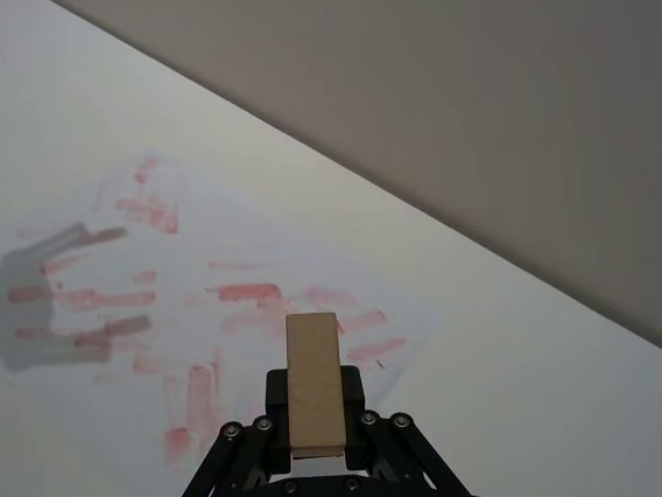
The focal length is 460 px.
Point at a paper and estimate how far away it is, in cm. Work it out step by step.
Position in the image: (134, 301)
Opposite edges: (68, 427), (272, 218)
Span in pixels = √((272 - 68)² + (427 - 218)²) = 292 px
Physical span ≈ 18.7 cm
Distance from the camera = focal length × physical span / span in pixels = 460 × 18.7 / 292 = 29.5 cm
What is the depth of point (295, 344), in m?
0.158
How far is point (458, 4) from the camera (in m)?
0.279
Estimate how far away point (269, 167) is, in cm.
37.4
